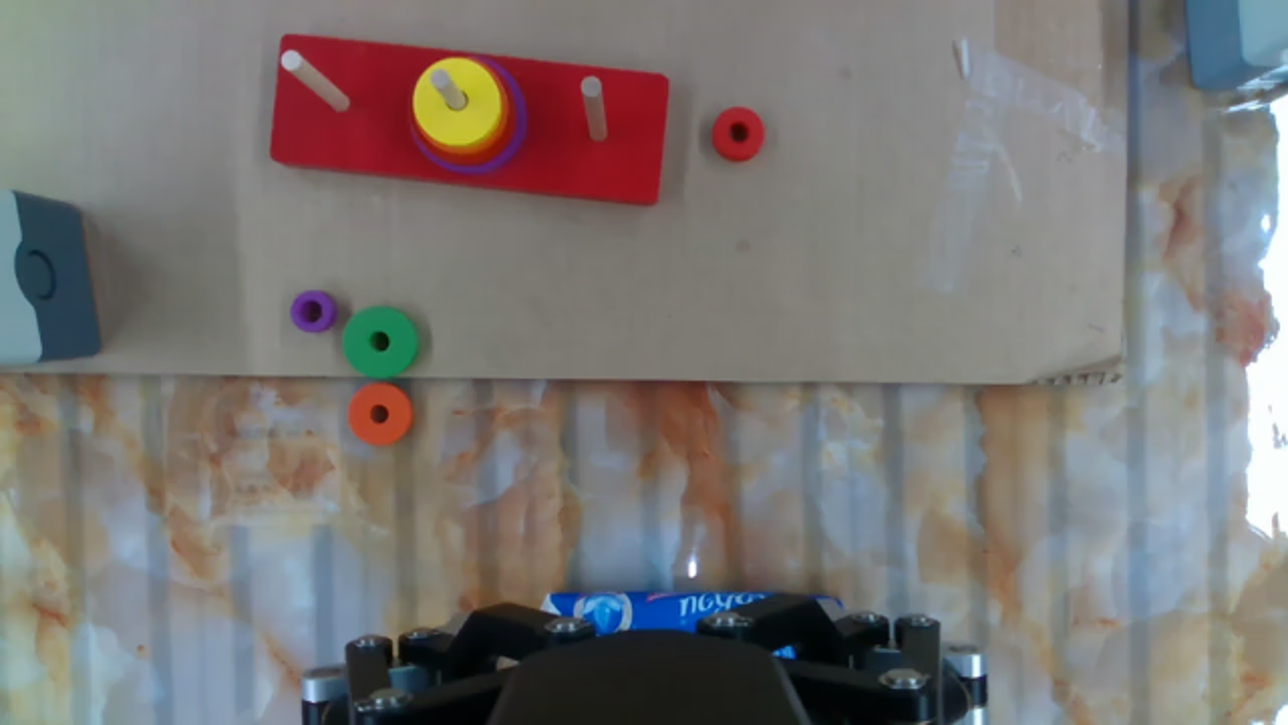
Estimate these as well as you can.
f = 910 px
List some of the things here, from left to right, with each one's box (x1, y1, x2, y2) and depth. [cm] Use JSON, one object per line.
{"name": "cardboard sheet", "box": [0, 0, 1127, 383], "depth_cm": 43.2}
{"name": "gray plastic device", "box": [0, 189, 101, 367], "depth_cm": 39.3}
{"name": "red peg board", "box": [270, 34, 670, 205], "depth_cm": 41.8}
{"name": "purple ring", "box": [290, 290, 338, 332], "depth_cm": 43.0}
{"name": "green ring", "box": [342, 306, 419, 379], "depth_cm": 42.4}
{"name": "orange ring", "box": [348, 383, 415, 447], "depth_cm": 43.9}
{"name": "yellow ring", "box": [413, 58, 505, 153], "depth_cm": 38.7}
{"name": "blue wrapped package", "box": [541, 592, 843, 634], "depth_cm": 42.7}
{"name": "red ring", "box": [712, 107, 765, 163], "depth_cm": 42.9}

